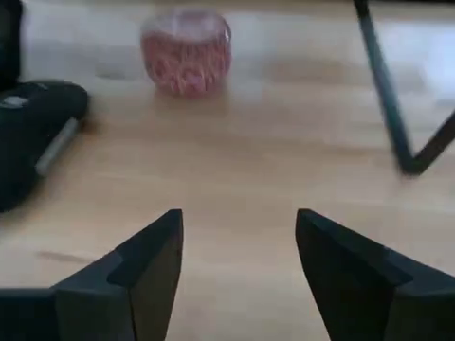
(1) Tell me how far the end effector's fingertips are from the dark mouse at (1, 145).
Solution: ~5.8 inches
